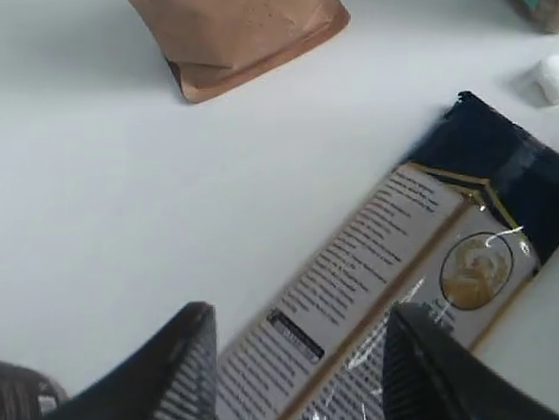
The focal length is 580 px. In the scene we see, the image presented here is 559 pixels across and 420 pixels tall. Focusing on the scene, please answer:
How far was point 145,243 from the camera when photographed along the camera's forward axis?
1.177 feet

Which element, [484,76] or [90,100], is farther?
[90,100]

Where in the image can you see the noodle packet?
(412, 296)

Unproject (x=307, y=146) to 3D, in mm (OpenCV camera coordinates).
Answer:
(18, -40, 368)

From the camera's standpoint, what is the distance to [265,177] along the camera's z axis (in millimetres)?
364

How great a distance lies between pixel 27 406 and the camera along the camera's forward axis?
0.907 ft

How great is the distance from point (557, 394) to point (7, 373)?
26.4 centimetres

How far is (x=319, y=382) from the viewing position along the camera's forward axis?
286 millimetres

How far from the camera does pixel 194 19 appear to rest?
0.339 metres

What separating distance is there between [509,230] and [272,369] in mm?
142

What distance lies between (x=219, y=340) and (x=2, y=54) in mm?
280

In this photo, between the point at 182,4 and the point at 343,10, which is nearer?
the point at 182,4

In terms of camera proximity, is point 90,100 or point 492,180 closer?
point 492,180

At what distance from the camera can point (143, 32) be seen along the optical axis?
430mm

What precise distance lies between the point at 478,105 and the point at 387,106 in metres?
0.057

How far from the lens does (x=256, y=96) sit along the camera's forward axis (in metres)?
0.391

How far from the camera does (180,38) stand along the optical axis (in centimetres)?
35.2

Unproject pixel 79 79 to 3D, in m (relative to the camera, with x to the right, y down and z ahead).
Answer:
(-0.142, -0.093, 0.422)
